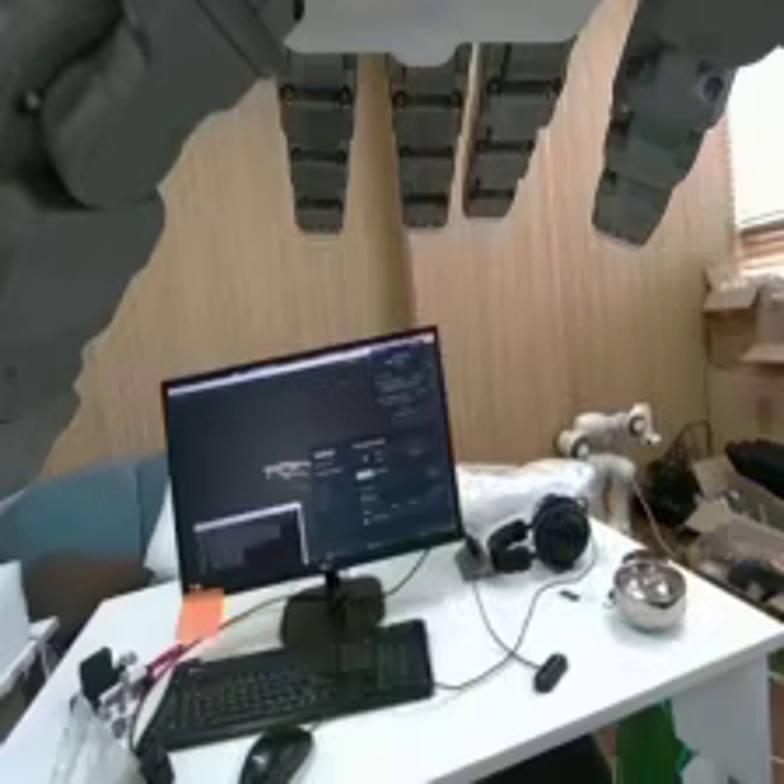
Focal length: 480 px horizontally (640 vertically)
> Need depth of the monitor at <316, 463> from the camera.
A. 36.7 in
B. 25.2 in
A.
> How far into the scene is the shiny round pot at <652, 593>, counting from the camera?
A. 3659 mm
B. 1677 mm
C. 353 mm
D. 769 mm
D.
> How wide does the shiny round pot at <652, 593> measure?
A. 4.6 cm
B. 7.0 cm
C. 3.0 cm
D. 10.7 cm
D.
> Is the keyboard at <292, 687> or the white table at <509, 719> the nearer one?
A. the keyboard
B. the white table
B.
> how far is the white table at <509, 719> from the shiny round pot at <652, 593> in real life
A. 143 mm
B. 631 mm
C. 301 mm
C.
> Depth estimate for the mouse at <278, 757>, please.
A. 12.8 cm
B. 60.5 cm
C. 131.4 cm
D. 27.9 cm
B.
